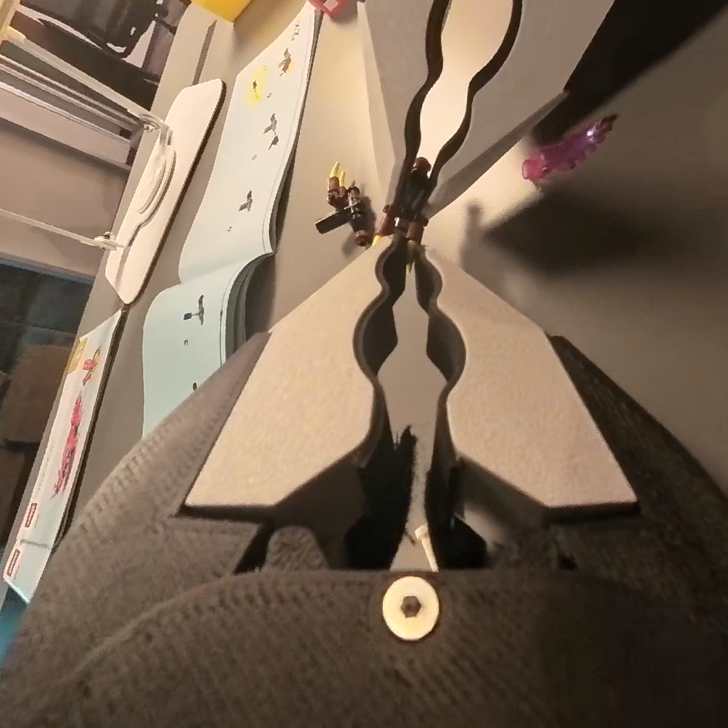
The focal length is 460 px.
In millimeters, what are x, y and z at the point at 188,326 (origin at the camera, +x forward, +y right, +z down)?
(284, -100, -25)

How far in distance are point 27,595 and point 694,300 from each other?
1.682 ft

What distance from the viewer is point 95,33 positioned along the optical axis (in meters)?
2.707

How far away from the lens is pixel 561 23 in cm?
9.9

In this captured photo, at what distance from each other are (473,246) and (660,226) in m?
0.062

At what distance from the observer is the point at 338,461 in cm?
7.4

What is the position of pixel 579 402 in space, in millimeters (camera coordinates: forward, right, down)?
(79, 38, 6)

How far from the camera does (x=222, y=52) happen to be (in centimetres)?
43.7

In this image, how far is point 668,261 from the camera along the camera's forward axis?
0.352ft

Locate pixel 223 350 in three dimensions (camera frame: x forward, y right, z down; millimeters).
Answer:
(250, -71, -10)

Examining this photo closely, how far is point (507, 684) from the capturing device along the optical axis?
49 mm

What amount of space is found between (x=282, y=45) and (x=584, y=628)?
39.2 cm

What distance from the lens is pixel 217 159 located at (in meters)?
0.370

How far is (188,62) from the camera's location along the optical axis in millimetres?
533

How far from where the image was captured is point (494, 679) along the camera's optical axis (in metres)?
0.049

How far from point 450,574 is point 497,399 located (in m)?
0.032

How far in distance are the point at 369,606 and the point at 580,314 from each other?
10.0 cm
